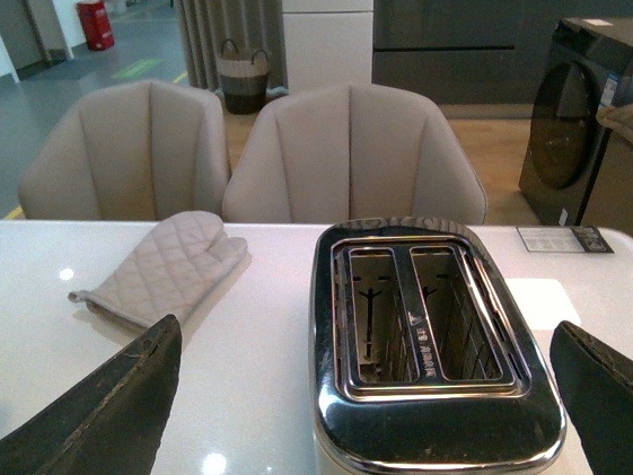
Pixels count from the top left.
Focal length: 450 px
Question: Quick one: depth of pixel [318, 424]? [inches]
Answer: 10.2

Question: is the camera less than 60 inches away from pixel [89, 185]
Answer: yes

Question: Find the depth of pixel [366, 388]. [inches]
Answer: 10.6

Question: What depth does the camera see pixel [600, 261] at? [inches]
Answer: 26.8

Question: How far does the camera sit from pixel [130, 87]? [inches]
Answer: 38.6

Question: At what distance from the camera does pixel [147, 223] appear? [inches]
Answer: 32.2

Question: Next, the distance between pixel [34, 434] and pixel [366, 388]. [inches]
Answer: 8.8

